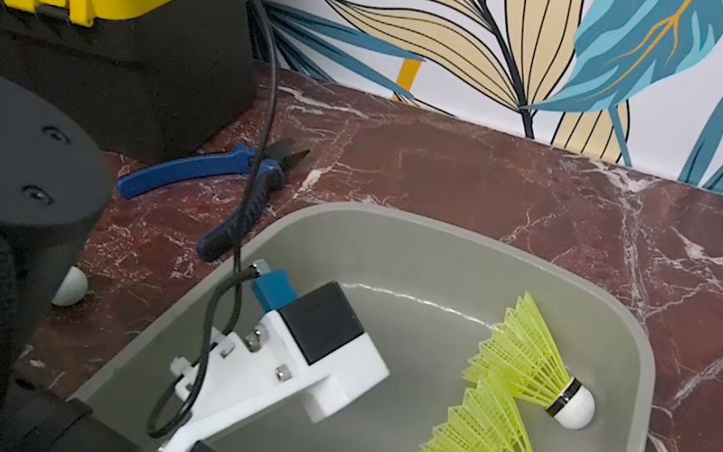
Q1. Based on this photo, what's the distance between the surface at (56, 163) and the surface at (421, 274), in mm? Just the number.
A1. 274

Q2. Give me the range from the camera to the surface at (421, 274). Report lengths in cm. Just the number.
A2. 41.1

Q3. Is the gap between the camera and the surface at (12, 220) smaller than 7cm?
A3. no

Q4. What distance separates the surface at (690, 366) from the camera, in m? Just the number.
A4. 0.362

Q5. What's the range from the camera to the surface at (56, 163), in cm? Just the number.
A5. 16.9

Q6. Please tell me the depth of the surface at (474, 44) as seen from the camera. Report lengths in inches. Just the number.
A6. 24.0

